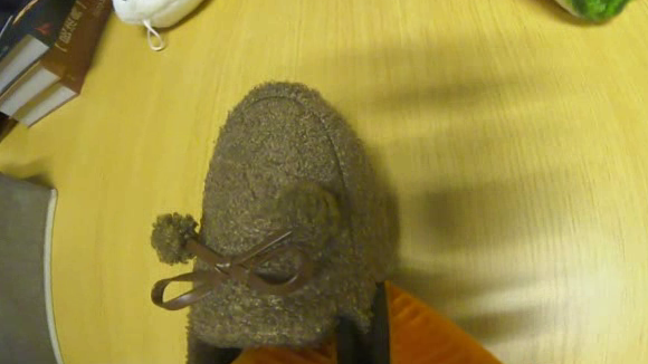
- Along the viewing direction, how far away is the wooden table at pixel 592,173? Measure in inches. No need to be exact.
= 6
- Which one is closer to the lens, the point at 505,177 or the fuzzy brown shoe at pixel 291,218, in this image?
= fuzzy brown shoe at pixel 291,218
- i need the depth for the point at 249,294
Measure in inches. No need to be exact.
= 5
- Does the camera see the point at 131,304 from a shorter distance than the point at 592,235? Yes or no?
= no
